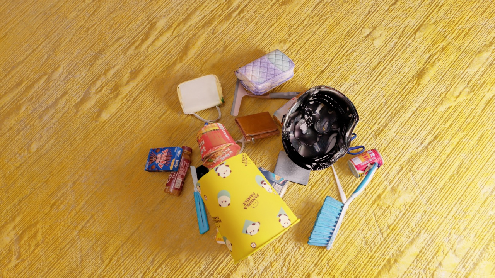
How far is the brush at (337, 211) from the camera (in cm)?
109.3
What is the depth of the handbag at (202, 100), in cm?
133.9
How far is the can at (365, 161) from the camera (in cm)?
113.5
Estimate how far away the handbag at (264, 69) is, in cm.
129.3
